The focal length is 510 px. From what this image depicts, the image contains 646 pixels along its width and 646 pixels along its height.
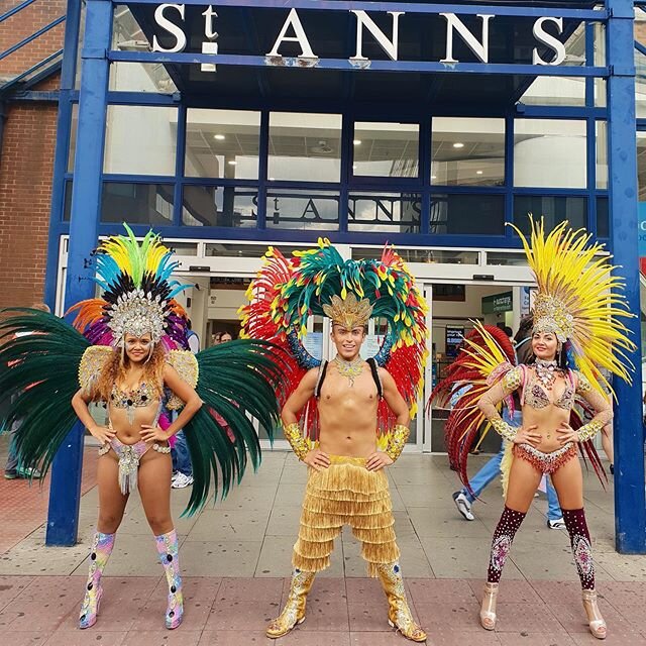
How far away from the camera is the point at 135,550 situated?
161 inches

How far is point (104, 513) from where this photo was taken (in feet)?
9.83

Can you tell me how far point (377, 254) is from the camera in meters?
7.53

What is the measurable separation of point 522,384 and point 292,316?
1503mm

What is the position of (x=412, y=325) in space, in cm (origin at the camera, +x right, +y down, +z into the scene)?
(56, 2, 316)

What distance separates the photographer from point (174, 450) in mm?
6059

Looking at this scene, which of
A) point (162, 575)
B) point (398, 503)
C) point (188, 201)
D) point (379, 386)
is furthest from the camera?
point (188, 201)

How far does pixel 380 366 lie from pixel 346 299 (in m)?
0.49

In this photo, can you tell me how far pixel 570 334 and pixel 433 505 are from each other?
9.50 feet

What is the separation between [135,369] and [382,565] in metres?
1.84

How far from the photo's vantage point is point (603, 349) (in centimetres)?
349

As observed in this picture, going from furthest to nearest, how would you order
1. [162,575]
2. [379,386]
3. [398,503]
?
[398,503], [162,575], [379,386]

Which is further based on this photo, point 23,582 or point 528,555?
point 528,555

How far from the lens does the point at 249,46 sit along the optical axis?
6.71 m

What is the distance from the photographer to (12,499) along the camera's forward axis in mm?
5203

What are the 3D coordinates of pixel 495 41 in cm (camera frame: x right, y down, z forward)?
(214, -350, 632)

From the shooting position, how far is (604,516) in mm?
5043

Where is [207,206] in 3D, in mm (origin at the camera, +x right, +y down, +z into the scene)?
(-1722, -1737, 7551)

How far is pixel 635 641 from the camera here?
2.89 meters

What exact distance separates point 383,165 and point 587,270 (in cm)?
478

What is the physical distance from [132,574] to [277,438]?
4275 millimetres

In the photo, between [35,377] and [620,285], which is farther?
[620,285]

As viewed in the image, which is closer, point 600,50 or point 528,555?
point 528,555
